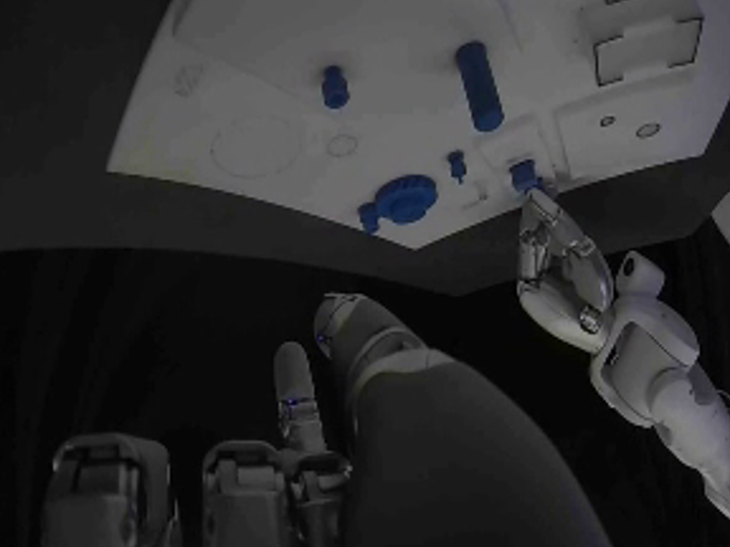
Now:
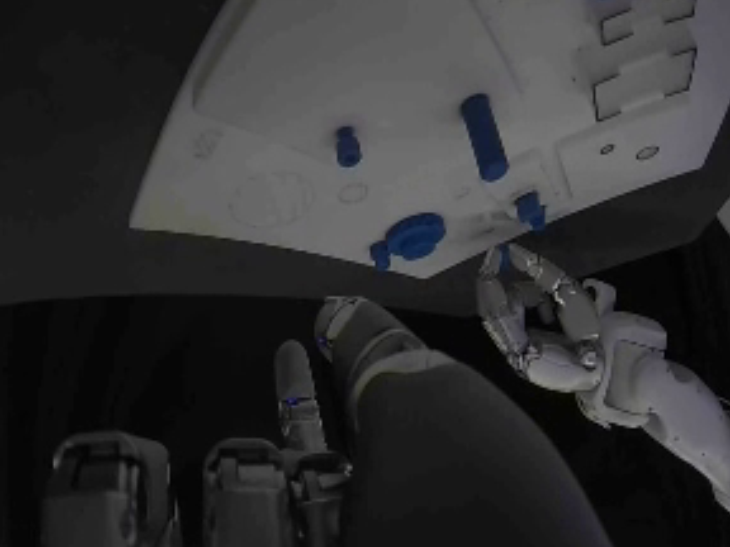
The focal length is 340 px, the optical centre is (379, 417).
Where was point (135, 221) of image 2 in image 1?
[114, 163]
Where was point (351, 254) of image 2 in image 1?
[338, 215]
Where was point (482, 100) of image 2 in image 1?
[479, 49]
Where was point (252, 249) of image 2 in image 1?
[236, 202]
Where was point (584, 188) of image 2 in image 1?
[582, 163]
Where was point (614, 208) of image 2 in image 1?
[612, 190]
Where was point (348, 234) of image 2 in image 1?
[336, 192]
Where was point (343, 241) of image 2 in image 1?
[331, 200]
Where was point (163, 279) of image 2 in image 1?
[143, 231]
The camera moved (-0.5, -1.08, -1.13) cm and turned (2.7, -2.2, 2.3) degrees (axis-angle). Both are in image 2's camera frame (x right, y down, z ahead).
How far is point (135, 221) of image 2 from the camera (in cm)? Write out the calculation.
Same point in image 1: (114, 163)
Lens distortion: too large to triangulate
Estimated depth ≈ 17.9 cm
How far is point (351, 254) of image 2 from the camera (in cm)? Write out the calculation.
Same point in image 1: (338, 215)
Lens distortion: too large to triangulate
Estimated depth ≈ 34.3 cm
